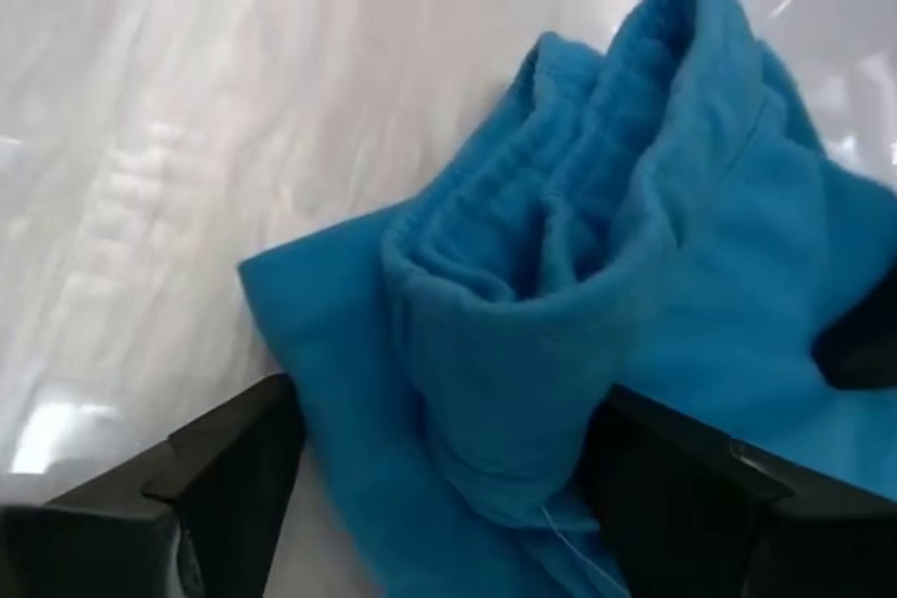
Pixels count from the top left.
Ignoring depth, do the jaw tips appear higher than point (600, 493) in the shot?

Yes.

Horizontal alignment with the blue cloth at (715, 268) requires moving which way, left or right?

Should be right.

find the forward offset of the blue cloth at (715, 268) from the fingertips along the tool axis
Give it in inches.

Estimated 0.6 inches.

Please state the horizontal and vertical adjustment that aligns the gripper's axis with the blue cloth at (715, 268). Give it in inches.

You'd move 2.5 inches right and 0.9 inches up.

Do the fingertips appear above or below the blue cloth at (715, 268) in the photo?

The fingertips appear below the blue cloth at (715, 268) in the photo.

